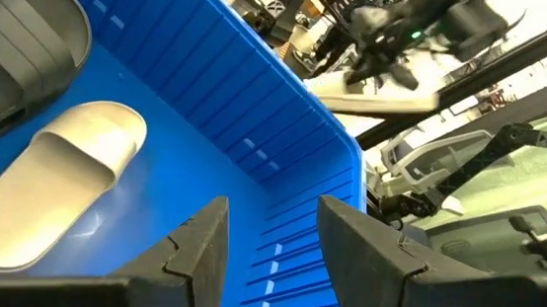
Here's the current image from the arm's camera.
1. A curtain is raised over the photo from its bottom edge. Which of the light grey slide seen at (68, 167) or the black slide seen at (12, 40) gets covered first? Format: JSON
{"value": "the light grey slide"}
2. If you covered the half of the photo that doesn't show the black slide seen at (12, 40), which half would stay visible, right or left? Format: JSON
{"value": "left"}
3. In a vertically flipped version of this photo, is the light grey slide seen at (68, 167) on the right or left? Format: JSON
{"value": "left"}
